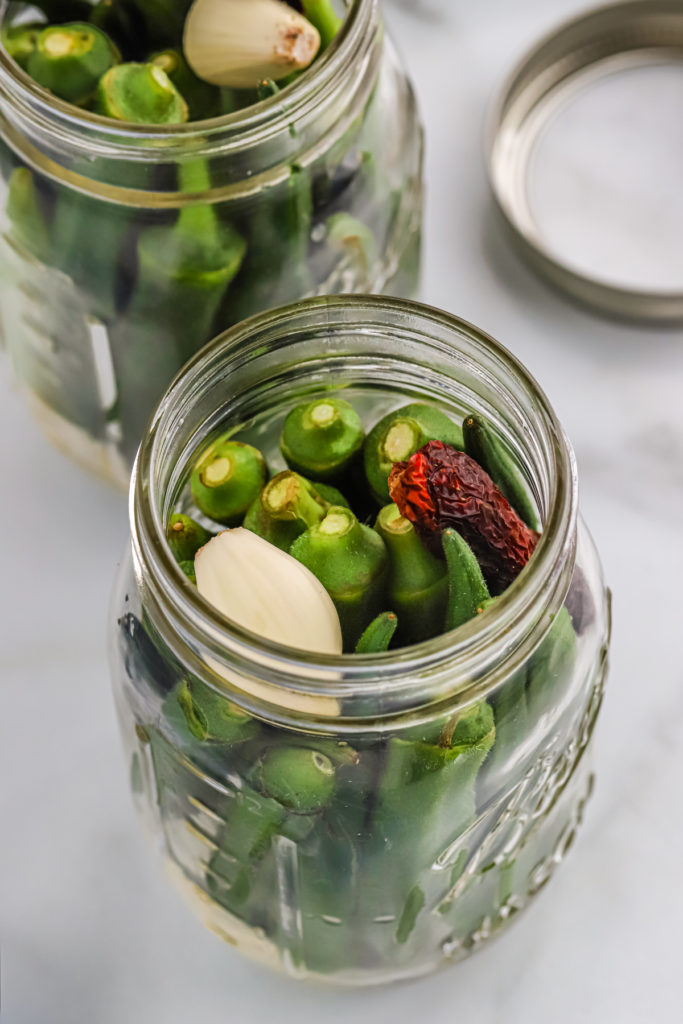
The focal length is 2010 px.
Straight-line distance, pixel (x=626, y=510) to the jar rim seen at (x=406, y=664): 16.9 cm.
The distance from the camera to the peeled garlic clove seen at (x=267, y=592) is 32.6 cm.
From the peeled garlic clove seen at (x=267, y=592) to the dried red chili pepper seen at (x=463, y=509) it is 3.6 cm.
